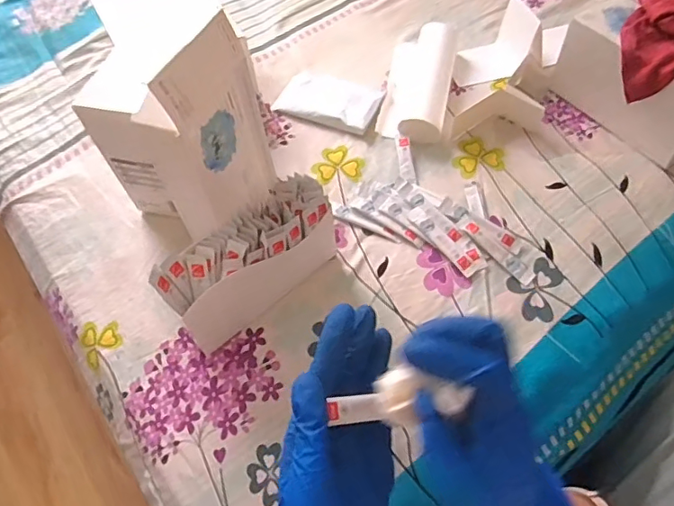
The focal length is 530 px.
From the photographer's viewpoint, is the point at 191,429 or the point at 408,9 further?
the point at 408,9

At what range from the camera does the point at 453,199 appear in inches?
23.08

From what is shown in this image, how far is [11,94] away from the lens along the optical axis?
2.526ft

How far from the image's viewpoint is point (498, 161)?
0.619 meters

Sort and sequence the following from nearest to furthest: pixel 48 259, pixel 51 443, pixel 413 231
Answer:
pixel 413 231
pixel 48 259
pixel 51 443

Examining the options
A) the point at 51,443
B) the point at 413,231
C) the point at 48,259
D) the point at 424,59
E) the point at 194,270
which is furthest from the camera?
the point at 51,443

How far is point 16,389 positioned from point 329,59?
0.898 meters

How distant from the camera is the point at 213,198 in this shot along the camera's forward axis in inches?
19.54

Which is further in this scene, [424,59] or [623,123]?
[424,59]

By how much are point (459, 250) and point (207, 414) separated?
0.960 feet

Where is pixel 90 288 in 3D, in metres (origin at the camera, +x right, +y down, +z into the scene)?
(-0.263, 0.038, 0.594)

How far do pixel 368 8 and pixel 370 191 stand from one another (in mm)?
370

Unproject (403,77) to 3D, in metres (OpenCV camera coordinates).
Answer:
(0.089, -0.232, 0.698)

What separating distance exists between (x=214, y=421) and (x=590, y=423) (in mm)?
359

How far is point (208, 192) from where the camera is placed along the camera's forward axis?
486 millimetres

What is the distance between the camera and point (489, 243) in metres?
0.550

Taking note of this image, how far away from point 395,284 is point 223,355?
7.13 inches

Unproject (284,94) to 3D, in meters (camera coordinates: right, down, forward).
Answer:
(-0.068, -0.210, 0.714)

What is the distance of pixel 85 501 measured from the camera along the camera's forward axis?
3.249ft

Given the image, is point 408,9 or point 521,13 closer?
point 521,13

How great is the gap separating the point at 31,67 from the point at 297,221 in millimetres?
565

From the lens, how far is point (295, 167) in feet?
2.103

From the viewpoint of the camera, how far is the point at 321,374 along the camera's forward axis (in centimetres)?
32.7
